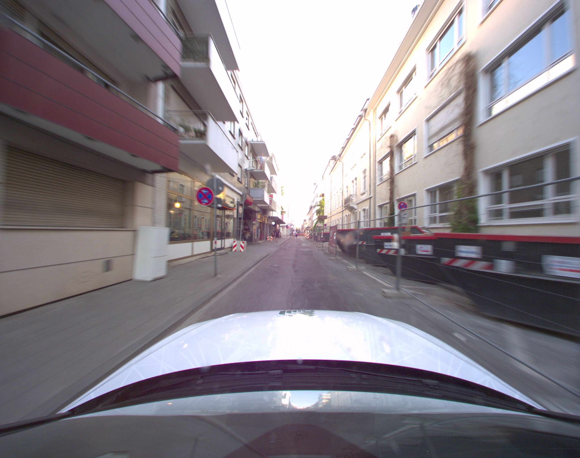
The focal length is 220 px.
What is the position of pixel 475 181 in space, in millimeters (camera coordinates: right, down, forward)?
(7116, -1783, 8506)

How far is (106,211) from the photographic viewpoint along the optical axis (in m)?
5.47

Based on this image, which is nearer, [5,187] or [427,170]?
[5,187]

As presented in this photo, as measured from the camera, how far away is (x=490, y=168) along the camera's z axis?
26.5 ft

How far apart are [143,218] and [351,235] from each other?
353 inches

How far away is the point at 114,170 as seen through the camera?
211 inches

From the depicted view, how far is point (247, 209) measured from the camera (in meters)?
25.3

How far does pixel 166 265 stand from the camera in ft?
21.3

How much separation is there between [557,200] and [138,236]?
1188 cm

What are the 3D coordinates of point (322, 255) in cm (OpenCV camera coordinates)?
(187, 182, 1436)

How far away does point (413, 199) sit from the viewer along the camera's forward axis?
13610mm

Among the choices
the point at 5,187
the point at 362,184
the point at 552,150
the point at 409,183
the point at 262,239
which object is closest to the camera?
the point at 5,187

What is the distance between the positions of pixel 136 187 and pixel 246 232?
19.3m

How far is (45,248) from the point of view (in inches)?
154

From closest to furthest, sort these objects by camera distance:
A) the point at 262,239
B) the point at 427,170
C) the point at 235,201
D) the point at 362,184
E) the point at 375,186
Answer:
1. the point at 427,170
2. the point at 235,201
3. the point at 375,186
4. the point at 362,184
5. the point at 262,239

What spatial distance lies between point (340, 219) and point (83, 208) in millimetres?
33149

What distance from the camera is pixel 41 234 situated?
3831 mm

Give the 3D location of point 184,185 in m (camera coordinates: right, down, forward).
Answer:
(-4.89, -1.84, 9.67)

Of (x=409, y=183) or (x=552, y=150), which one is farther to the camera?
(x=409, y=183)

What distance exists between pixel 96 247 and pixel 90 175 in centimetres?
164

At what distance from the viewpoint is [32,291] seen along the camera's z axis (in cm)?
373

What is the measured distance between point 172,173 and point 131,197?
4.19 ft

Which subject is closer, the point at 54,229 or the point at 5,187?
the point at 5,187
